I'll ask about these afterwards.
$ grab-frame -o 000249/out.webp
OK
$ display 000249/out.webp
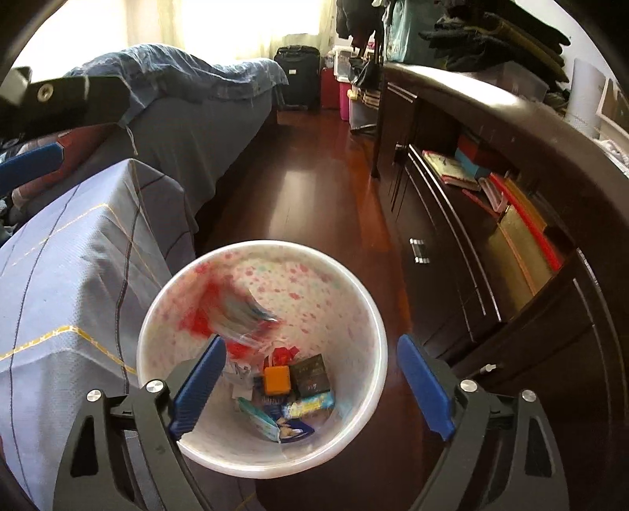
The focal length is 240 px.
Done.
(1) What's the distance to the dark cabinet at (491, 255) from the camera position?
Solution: Maybe 336mm.
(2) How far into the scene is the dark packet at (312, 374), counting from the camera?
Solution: It's roughly 362mm from the lens.
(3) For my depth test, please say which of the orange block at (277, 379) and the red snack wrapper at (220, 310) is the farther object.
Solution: The orange block is more distant.
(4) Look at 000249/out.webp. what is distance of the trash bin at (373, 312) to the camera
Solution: Somewhere near 196mm.
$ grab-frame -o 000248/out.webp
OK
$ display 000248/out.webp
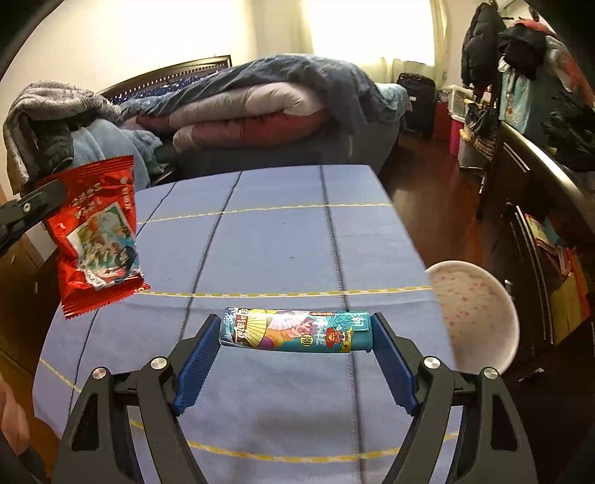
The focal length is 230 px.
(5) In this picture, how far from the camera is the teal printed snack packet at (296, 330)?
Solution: Around 105mm.
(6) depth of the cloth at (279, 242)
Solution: 287mm or so.
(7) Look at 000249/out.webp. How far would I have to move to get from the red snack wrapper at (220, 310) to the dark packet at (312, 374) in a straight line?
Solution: They're about 181mm apart.
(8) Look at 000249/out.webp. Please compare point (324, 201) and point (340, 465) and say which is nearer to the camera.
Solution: Point (340, 465) sits closer.
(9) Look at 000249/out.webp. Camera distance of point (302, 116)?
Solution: It's 1972mm away.
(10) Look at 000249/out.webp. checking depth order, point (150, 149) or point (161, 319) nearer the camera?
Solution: Pretty sure it's point (161, 319).
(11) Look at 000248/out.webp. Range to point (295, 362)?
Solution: Looks like 182mm.
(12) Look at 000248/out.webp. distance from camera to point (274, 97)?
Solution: Its depth is about 418mm.
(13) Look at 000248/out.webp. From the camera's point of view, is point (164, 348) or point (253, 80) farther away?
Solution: That's point (253, 80).
